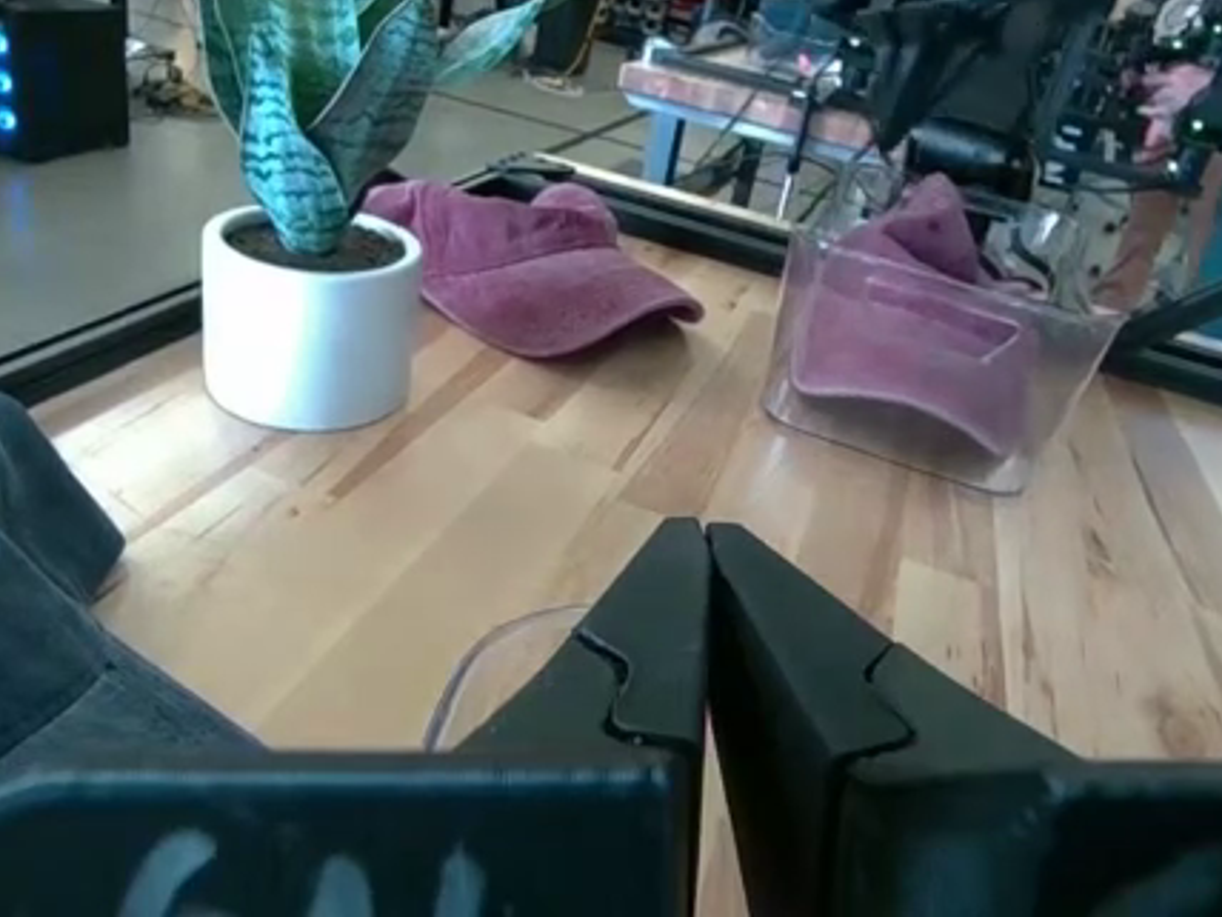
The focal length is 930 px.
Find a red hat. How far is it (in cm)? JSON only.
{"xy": [535, 278], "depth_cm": 55.1}
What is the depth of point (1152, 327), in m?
0.704
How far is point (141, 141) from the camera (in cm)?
367.5
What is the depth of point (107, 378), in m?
0.427
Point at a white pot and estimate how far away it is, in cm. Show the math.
Location: (306, 332)
Edges: (203, 313), (414, 329)
Size in the image = √((414 − 203)² + (329 − 313)²) = 212 px
Physical size ≈ 9.1 cm
Distance = focal length × physical size ÷ size in the image = 930 × 9.1 ÷ 212 = 39.9 cm
